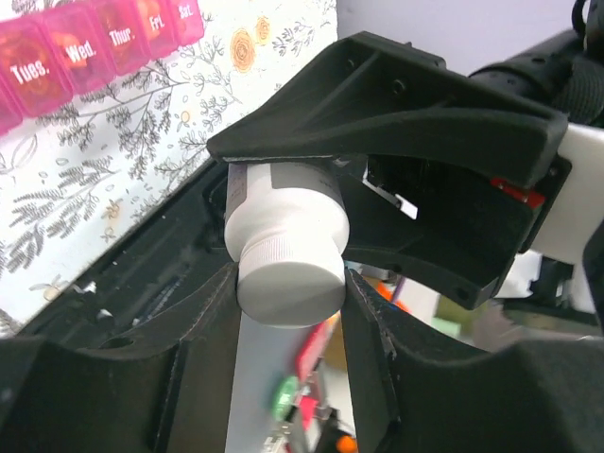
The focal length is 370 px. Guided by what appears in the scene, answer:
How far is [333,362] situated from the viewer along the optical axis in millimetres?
2153

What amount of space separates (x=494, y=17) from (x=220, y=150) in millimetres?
487

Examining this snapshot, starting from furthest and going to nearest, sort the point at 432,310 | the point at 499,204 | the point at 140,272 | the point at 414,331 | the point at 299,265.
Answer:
the point at 432,310
the point at 140,272
the point at 499,204
the point at 299,265
the point at 414,331

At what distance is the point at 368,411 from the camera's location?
0.094 metres

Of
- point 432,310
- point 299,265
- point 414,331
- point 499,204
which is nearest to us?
point 414,331

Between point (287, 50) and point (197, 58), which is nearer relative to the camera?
point (197, 58)

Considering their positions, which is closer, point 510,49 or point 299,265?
point 299,265

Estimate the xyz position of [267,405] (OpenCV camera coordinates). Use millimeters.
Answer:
(-56, 285, 585)

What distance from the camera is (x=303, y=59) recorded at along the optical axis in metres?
0.449

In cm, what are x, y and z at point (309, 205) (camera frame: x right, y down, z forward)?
(0.3, -0.8, 13.5)

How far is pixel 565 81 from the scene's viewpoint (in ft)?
0.558

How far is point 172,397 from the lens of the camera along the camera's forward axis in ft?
0.213

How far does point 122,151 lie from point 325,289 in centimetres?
19.2

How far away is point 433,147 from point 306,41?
377 mm

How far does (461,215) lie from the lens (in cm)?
16.3

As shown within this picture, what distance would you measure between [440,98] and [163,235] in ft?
0.791

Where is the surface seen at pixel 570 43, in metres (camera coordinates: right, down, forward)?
(0.131, -0.089, 0.182)

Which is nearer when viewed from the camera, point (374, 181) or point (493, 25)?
point (374, 181)

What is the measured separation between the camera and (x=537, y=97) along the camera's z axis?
0.163 meters

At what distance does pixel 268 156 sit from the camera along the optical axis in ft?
0.479

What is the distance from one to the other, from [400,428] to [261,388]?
0.529 m

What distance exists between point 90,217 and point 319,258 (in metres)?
0.185

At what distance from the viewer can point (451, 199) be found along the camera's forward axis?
0.536 feet
